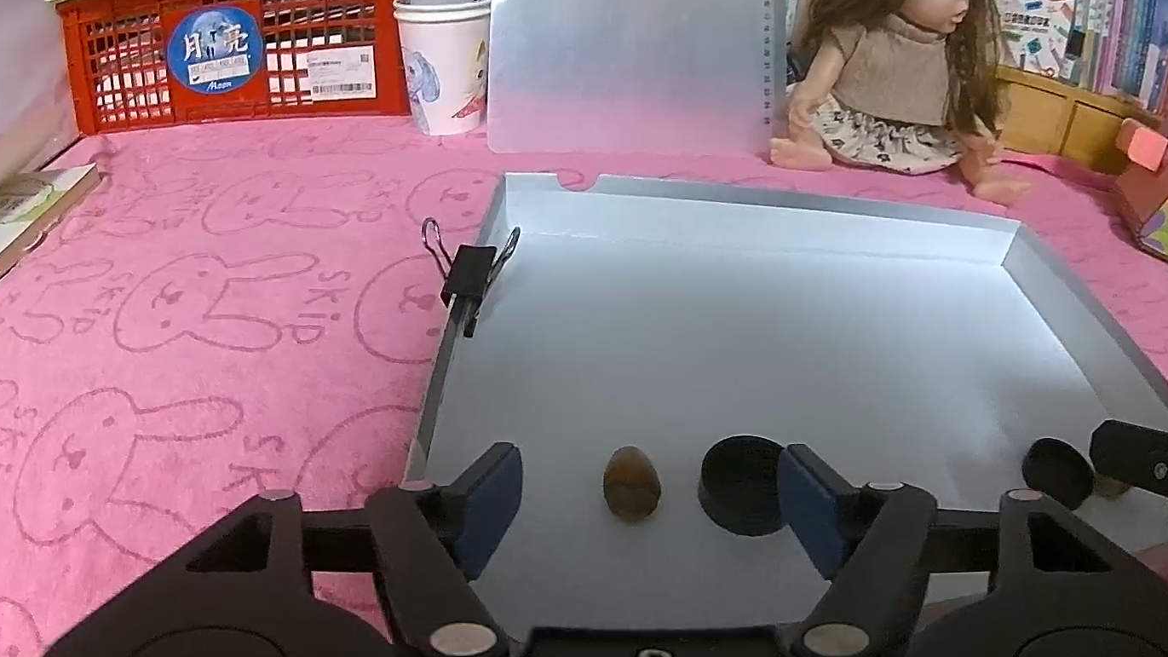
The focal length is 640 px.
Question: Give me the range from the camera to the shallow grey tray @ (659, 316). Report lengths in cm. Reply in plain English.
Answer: In this image, the depth of the shallow grey tray @ (659, 316) is roughly 27 cm.

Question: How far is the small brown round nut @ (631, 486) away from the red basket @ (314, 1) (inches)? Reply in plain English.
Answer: The straight-line distance between the small brown round nut @ (631, 486) and the red basket @ (314, 1) is 18 in.

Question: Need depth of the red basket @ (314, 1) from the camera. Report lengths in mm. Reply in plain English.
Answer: Along the camera's viewing axis, the red basket @ (314, 1) is 408 mm out.

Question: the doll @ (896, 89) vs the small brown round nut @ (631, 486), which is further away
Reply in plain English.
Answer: Of the pair the doll @ (896, 89) and the small brown round nut @ (631, 486), the one farther out is the doll.

